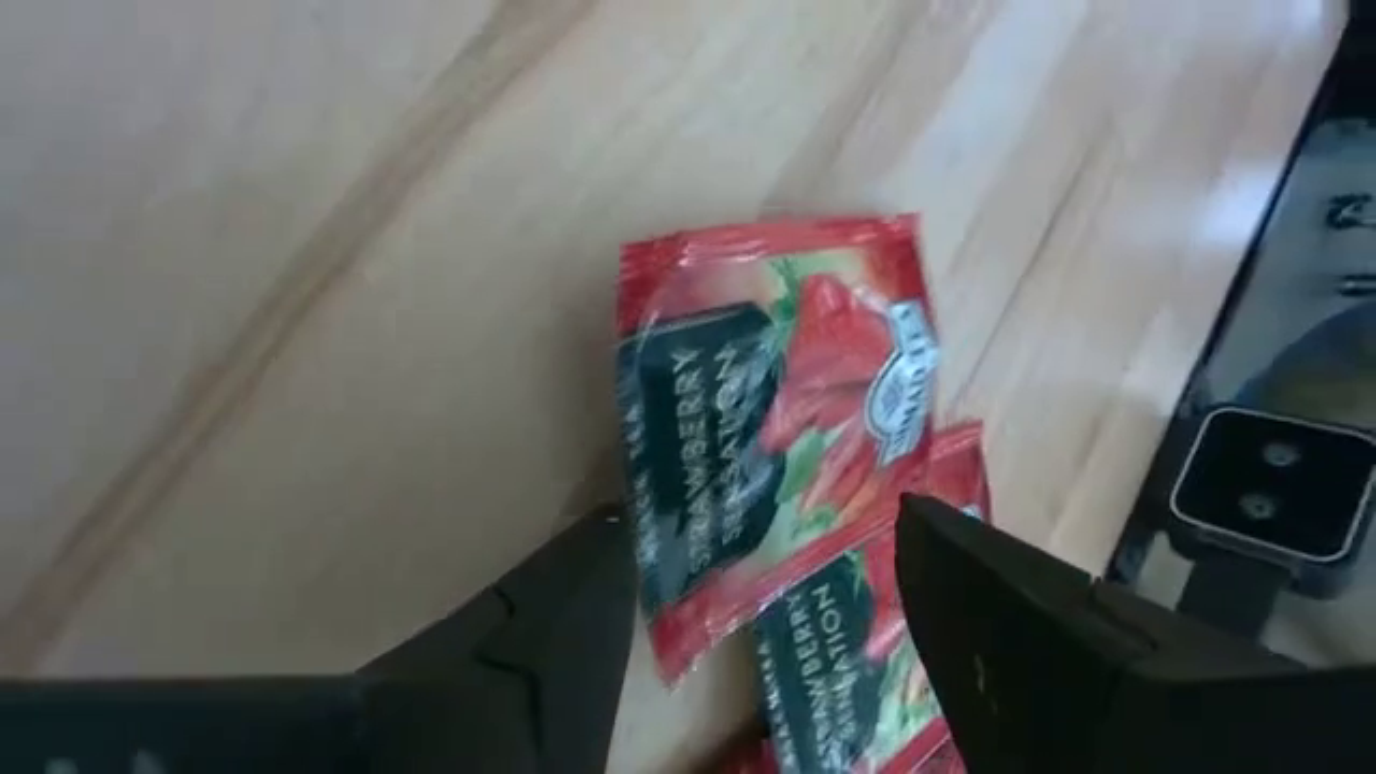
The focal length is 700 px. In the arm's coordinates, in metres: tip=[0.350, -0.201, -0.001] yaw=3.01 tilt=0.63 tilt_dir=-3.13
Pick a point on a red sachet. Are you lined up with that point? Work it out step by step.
Red sachet: pixel (766, 467)
Spot straight below the gripper: (758, 515)
Error right in the picture: about -0.003 m
Error up in the picture: about 0.010 m
Picture right, in the arm's axes = (cos(yaw), sin(yaw)) = (cos(3.01), sin(3.01)) = (-0.991, 0.131)
Picture up, in the arm's axes = (-sin(yaw), cos(yaw)) = (-0.131, -0.991)
Move = error right * picture right + error up * picture up = -0.003 * (-0.991, 0.131) + 0.010 * (-0.131, -0.991) = (0.002, -0.010) m
New position = tip + move = (0.350, -0.201) + (0.002, -0.010) = (0.352, -0.211) m
Length of the move = sqrt(0.002^2 + (-0.010)^2) = 0.010 m
Lined up (within 0.02 m)? 0.010 < 0.02, so yes
